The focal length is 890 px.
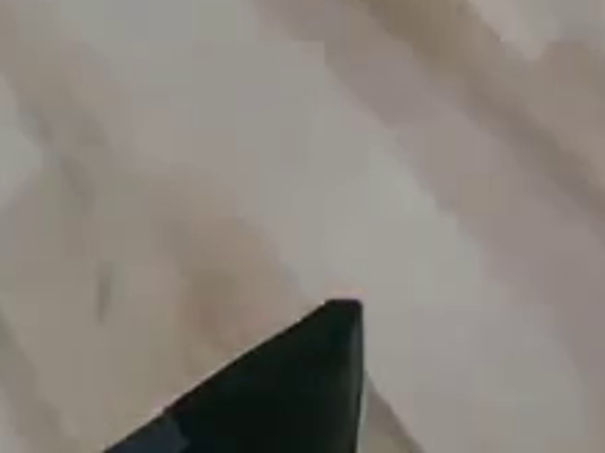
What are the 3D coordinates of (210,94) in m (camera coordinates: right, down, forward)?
(-0.028, -0.042, 0.293)

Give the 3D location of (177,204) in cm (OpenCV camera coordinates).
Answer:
(-3.8, -0.7, 29.0)

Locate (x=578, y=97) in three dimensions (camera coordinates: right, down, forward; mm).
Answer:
(76, -35, 235)

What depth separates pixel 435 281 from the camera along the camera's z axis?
246mm

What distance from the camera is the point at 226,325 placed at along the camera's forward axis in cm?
27.4

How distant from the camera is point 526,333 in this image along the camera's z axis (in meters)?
0.231

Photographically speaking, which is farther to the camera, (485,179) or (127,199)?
(127,199)

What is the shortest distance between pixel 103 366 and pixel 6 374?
3.7 cm

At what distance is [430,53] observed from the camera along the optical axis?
0.851 ft

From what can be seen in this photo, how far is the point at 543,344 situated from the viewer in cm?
22.8

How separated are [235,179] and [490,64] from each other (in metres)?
0.087

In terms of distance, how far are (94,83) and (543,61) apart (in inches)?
6.08

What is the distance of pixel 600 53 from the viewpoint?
9.24 inches

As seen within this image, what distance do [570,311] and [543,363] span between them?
15mm

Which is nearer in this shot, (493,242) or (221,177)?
(493,242)

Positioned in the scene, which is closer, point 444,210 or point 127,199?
point 444,210

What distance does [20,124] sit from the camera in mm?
327

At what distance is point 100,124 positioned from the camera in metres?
0.311

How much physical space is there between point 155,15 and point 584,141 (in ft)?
0.504

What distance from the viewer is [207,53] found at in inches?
11.68
